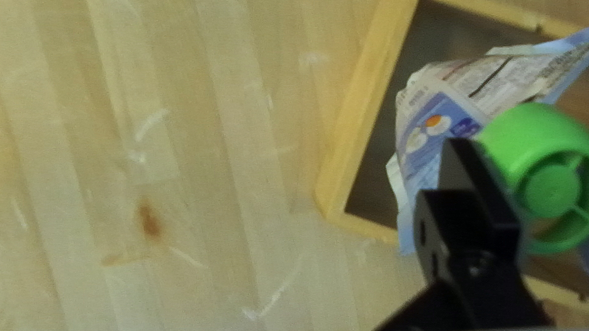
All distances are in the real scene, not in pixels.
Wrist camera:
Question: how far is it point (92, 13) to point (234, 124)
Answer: 9.6 cm

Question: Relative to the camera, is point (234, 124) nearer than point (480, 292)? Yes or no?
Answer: No

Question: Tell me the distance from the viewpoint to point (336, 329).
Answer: 40.2 cm

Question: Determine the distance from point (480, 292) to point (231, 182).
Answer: 27.8 cm

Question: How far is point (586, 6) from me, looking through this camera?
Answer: 38.3 cm

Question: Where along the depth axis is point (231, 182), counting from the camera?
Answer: 37.8 cm

